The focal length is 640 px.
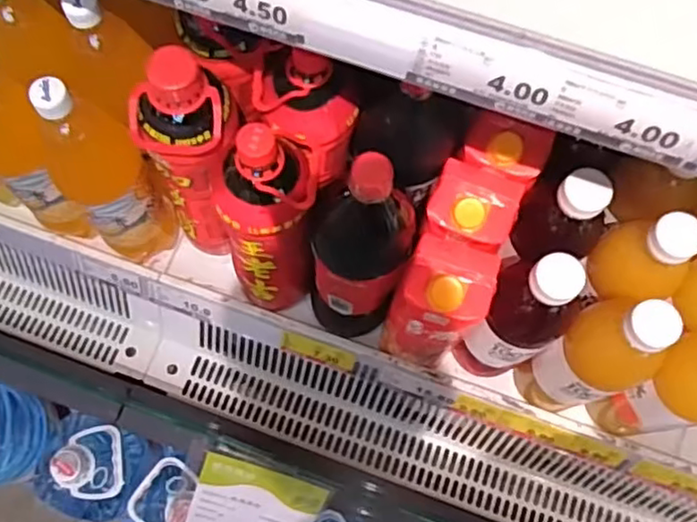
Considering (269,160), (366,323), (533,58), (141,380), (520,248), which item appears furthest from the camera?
(141,380)

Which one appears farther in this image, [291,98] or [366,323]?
[366,323]

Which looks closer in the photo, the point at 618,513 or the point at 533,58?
the point at 533,58

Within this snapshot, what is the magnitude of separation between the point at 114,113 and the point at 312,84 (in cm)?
18.6

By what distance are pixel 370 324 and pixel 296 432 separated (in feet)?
0.602

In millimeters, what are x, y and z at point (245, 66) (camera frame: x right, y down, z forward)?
(-90, -164, 560)

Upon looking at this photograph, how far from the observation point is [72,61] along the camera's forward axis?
55.0 cm

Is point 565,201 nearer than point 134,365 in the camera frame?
Yes

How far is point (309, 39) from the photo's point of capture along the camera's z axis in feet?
1.391

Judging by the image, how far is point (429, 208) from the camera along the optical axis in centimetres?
57.4

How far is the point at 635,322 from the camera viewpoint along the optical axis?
0.520 m

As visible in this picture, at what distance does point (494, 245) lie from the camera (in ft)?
1.855

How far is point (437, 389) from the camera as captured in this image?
72.6 cm

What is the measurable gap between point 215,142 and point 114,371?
16.08 inches

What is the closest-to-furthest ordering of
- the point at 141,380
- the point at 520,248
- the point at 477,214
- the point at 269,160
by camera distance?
1. the point at 269,160
2. the point at 477,214
3. the point at 520,248
4. the point at 141,380

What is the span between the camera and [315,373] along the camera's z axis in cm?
80.9

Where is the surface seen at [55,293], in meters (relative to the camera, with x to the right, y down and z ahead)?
(-0.378, 0.043, 0.802)

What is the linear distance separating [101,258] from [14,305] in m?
0.165

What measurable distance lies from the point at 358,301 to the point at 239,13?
1.032 feet

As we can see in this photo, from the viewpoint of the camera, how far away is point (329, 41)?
0.420 metres

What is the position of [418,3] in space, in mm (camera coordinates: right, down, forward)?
(39, -149, 395)

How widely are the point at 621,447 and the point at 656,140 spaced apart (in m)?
0.425

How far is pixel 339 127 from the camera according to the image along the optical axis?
1.867ft
